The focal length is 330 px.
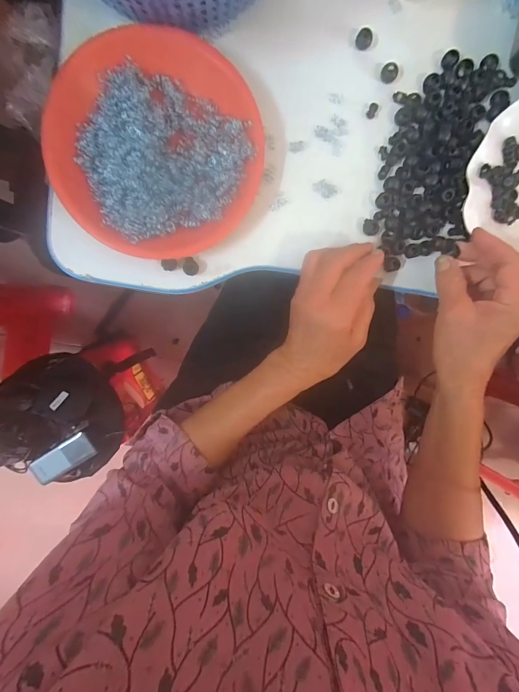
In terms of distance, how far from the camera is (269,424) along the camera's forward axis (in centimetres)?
42.1

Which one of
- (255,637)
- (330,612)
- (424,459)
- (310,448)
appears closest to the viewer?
(255,637)

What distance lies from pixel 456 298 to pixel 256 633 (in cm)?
28.9

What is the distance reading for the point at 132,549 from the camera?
0.26 m

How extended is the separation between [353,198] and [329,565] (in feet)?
1.13

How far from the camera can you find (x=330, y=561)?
27.6cm

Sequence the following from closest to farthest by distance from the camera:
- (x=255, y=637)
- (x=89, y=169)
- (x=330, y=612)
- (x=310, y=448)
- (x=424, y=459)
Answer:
(x=255, y=637) → (x=330, y=612) → (x=89, y=169) → (x=424, y=459) → (x=310, y=448)

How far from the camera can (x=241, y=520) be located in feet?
0.89

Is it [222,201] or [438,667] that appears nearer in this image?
[438,667]

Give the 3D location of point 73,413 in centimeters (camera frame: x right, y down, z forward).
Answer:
(-35.2, 12.7, 62.2)

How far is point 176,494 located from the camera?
0.33 metres

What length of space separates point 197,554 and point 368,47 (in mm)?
469

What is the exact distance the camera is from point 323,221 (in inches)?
13.42

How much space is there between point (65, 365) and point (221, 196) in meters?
0.50

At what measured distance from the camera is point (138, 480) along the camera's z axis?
1.054 feet

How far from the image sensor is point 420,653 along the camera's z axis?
217 mm

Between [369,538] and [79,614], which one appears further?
[369,538]

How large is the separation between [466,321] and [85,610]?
348 mm

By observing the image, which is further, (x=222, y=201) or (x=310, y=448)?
(x=310, y=448)

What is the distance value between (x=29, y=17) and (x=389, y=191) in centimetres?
37.9

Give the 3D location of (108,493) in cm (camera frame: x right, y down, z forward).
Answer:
(-14.3, 13.9, 30.9)

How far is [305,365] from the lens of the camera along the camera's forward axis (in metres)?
0.32

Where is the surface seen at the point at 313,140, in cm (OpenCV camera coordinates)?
(5.4, -20.5, 32.7)
